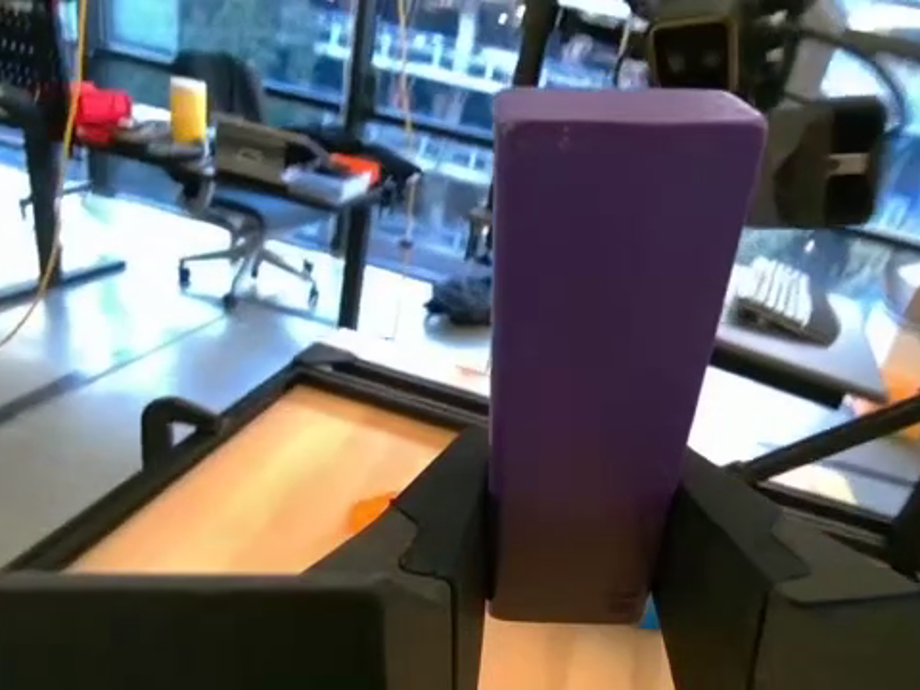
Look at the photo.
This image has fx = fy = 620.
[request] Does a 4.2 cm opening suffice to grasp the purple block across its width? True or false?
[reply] true
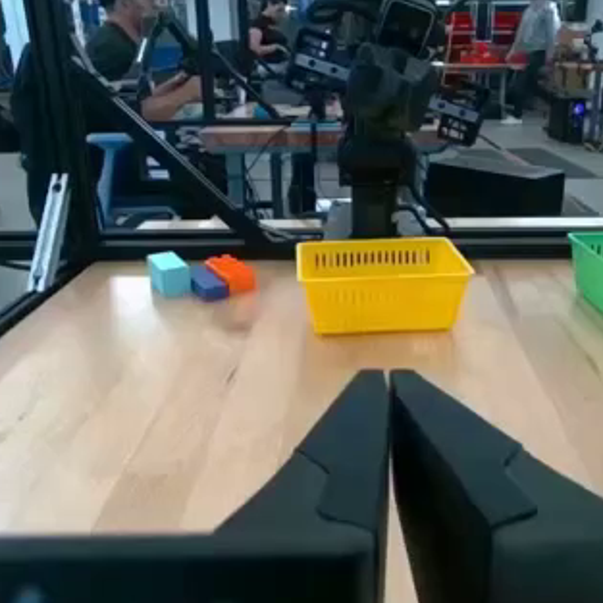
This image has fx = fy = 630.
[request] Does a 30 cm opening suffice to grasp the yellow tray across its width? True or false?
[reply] true
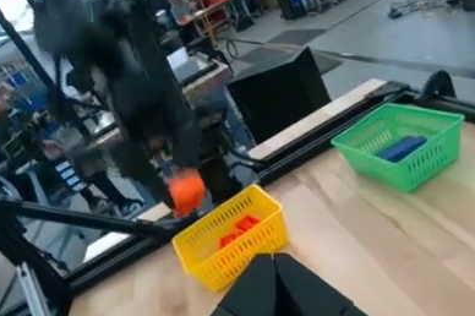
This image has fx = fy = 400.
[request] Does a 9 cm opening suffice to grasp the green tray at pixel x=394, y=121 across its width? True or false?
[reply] false
